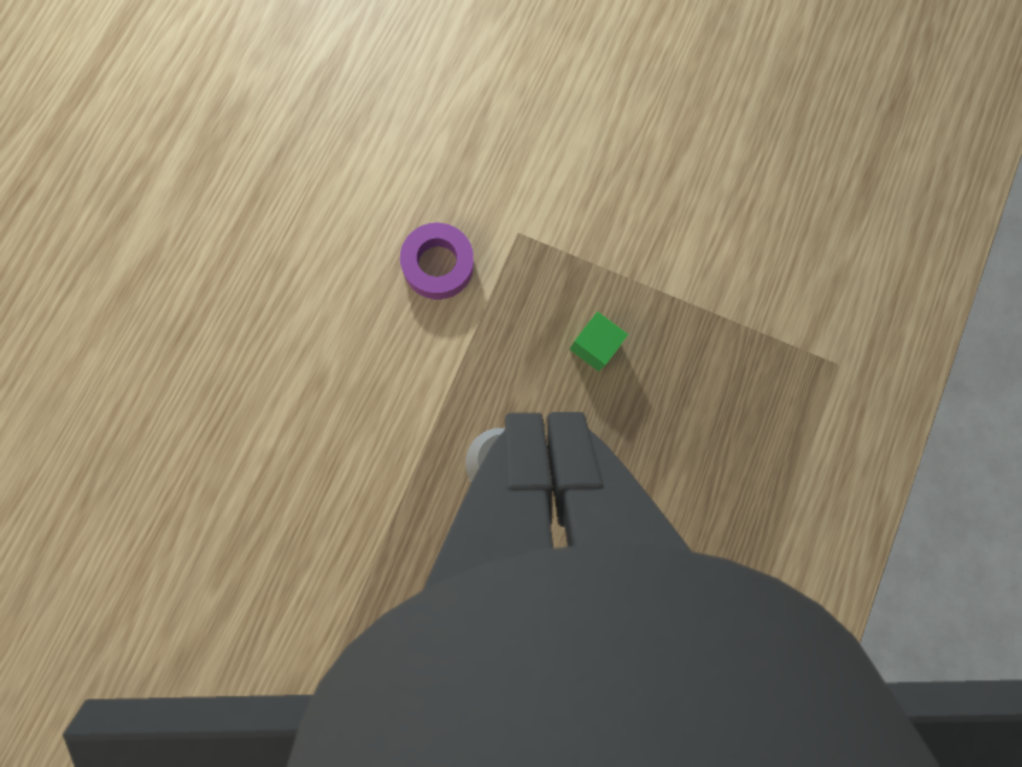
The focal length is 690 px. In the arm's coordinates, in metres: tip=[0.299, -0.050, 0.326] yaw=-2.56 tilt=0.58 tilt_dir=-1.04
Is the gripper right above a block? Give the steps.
Block: pixel (598, 341)
Going straight down, the gripper lands at: (504, 472)
Gap right in the image ≈ 0.077 m
Gap up in the image ≈ 0.103 m
Image right, in the arm's axes = (cos(yaw), sin(yaw)) = (cos(-2.56), sin(-2.56)) = (-0.836, -0.549)
Image up, in the arm's axes = (-sin(yaw), cos(yaw)) = (0.549, -0.836)
Move = gap right × image right + gap up × image up = 0.077 × (-0.836, -0.549) + 0.103 × (0.549, -0.836) = (-0.008, -0.128) m
New position = tip + move = (0.299, -0.050) + (-0.008, -0.128) = (0.291, -0.178) m
Length of the move = √((-0.008)² + (-0.128)²) = 0.128 m
Lined up (within 0.02 m)? 0.128 ≥ 0.02, so no
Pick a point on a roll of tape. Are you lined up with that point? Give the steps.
Roll of tape: pixel (437, 239)
Going straight down, the gripper lands at: (504, 472)
Gap right in the image ≈ -0.046 m
Gap up in the image ≈ 0.190 m
Image right, in the arm's axes = (cos(yaw), sin(yaw)) = (cos(-2.56), sin(-2.56)) = (-0.836, -0.549)
Image up, in the arm's axes = (-sin(yaw), cos(yaw)) = (0.549, -0.836)
Move = gap right × image right + gap up × image up = -0.046 × (-0.836, -0.549) + 0.190 × (0.549, -0.836) = (0.143, -0.134) m
New position = tip + move = (0.299, -0.050) + (0.143, -0.134) = (0.442, -0.184) m
Length of the move = √(0.143² + (-0.134)²) = 0.196 m
Lined up (within 0.02 m)? 0.196 ≥ 0.02, so no
